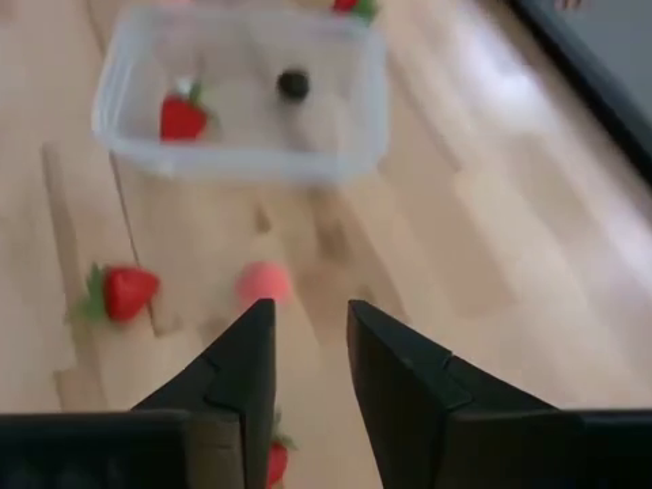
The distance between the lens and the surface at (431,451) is 7 centimeters.
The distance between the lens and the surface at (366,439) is 25 centimeters.
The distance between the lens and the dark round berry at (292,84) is 31 centimeters.
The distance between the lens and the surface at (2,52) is 31 centimeters.
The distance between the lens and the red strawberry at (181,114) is 28 centimeters.
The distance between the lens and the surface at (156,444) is 3 centimeters.
